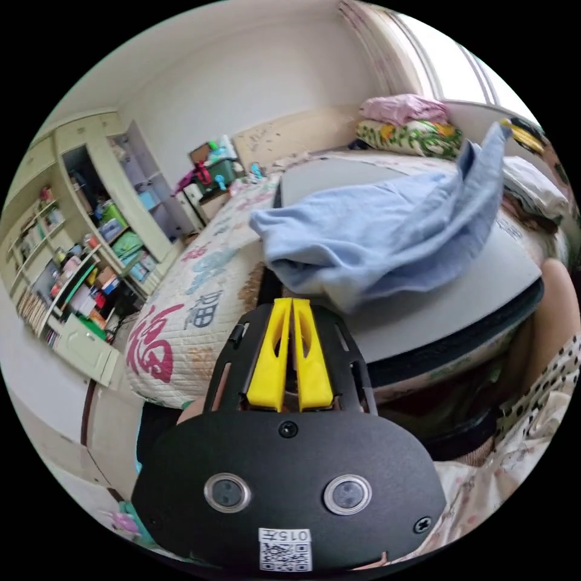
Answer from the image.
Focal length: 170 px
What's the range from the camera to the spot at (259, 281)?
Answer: 435 millimetres
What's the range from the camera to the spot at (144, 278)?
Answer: 2488 millimetres
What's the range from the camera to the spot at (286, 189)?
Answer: 949 millimetres
